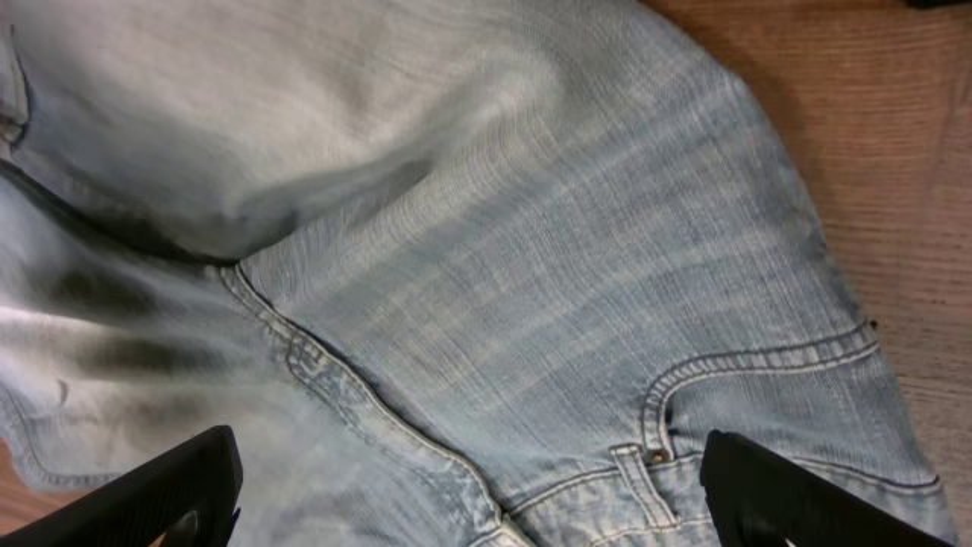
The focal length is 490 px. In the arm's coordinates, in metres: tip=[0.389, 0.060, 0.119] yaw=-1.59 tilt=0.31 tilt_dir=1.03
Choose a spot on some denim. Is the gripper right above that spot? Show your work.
Denim: at (413, 236)
Spot straight below the gripper: (564, 273)
Error right in the picture ~ -0.071 m
Error up in the picture ~ 0.013 m
Picture right, in the arm's axes = (cos(yaw), sin(yaw)) = (cos(-1.59), sin(-1.59)) = (-0.019, -1.000)
Picture up, in the arm's axes = (-sin(yaw), cos(yaw)) = (1.000, -0.019)
Move = error right * picture right + error up * picture up = -0.071 * (-0.019, -1.000) + 0.013 * (1.000, -0.019) = (0.014, 0.071) m
Goal = tip + move = (0.389, 0.060) + (0.014, 0.071) = (0.403, 0.131) m
Distance to move = sqrt(0.014**2 + 0.071**2) = 0.072 m
Lined up (within 0.02 m)? 0.072 >= 0.02, so no
